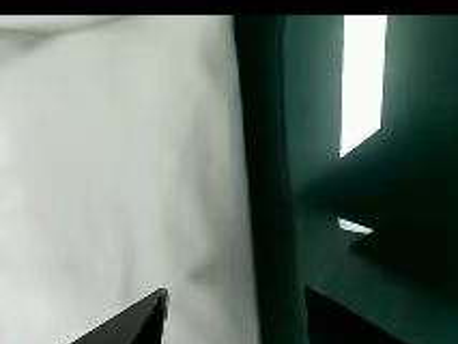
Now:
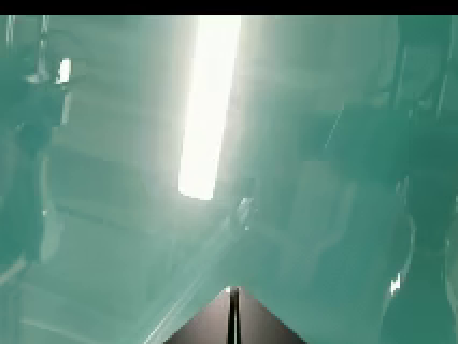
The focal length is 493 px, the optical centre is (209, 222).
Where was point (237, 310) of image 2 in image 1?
on the gripper
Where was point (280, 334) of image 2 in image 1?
on the gripper
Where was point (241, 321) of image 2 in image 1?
on the gripper
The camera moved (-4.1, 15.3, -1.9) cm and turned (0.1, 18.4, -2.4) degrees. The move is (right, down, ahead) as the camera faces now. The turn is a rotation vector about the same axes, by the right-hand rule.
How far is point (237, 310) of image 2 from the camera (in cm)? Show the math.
Match in image 1: it moves with the camera, so can't triangulate
Estimated depth ≈ 14.8 cm
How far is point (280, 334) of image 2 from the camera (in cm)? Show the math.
Match in image 1: it moves with the camera, so can't triangulate
Estimated depth ≈ 12.7 cm
